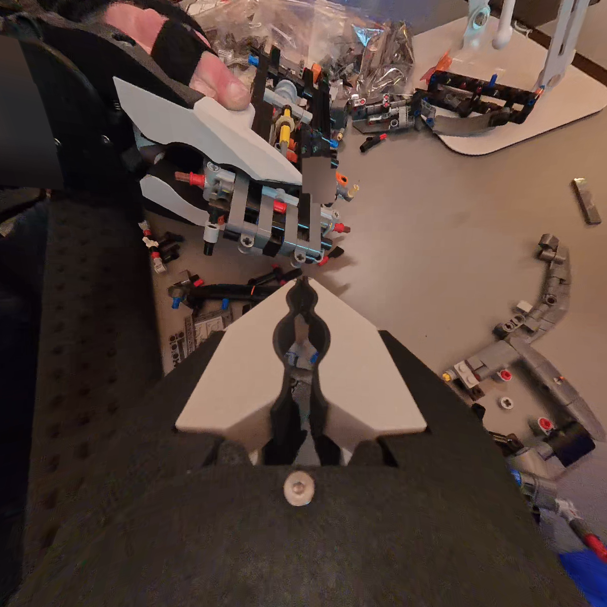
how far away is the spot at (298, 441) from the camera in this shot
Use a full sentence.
The spot at (298, 441) has a depth from the camera of 183 mm.
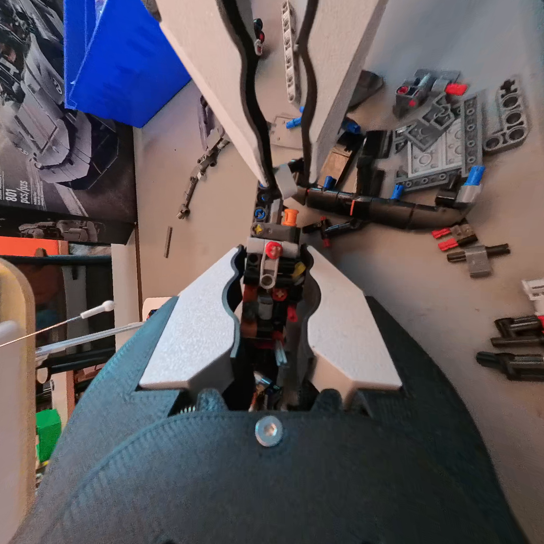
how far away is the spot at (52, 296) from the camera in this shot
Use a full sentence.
The spot at (52, 296) has a depth from the camera of 1001 mm.
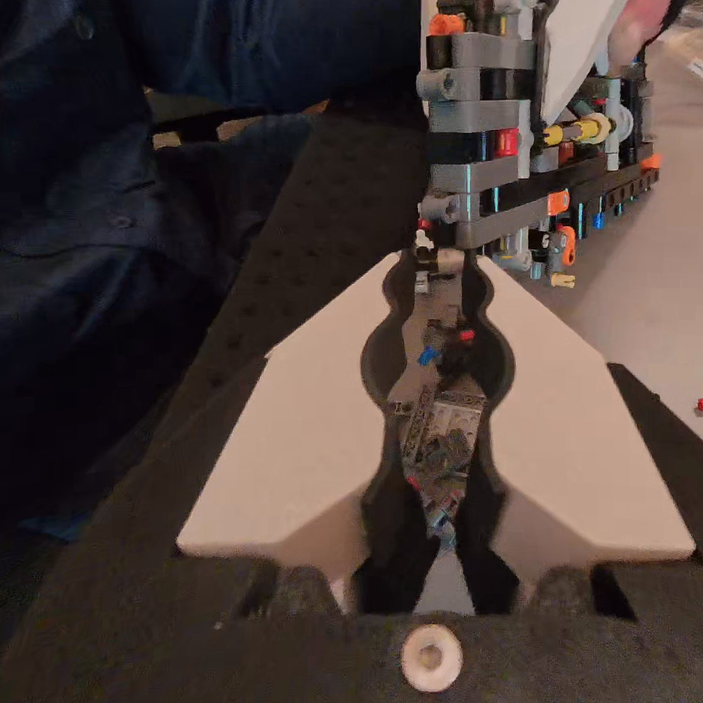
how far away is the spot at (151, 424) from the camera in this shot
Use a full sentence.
The spot at (151, 424) has a depth from the camera of 432 mm.
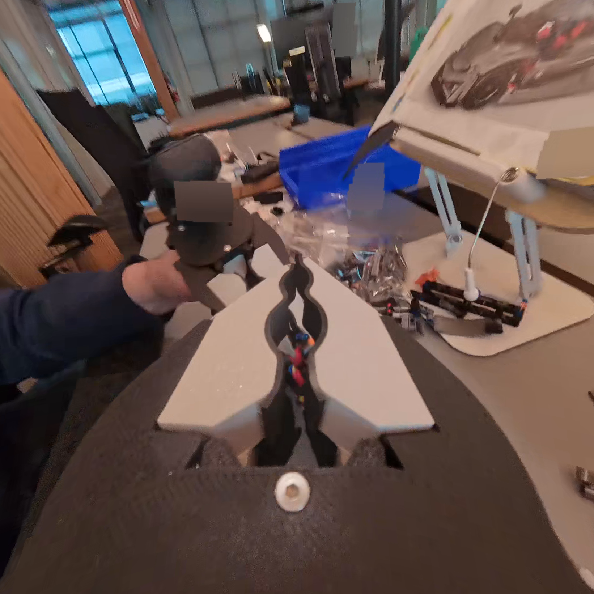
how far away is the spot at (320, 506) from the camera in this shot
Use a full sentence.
The spot at (320, 506) has a depth from the camera of 49 mm.
